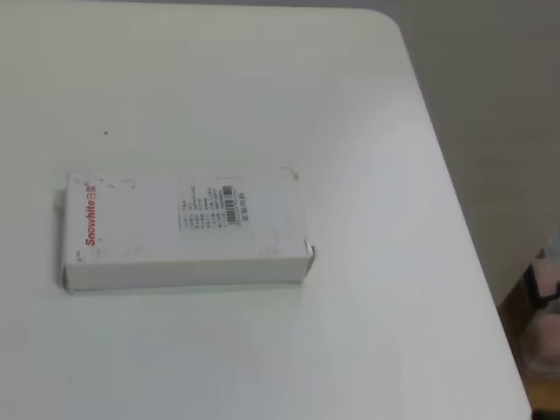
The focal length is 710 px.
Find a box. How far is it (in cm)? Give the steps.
Position in the image: (186, 230)
Edge pixels: (63, 233), (303, 226)
Size in the image = √((303 - 63)² + (233 - 226)²) = 240 px
Real size ≈ 15.1 cm
Distance from the camera = focal length · real size / size in the image = 710 · 15.1 / 240 = 44.7 cm
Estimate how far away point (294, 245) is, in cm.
44.3
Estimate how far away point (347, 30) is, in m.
0.630
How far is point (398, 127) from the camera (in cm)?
55.7
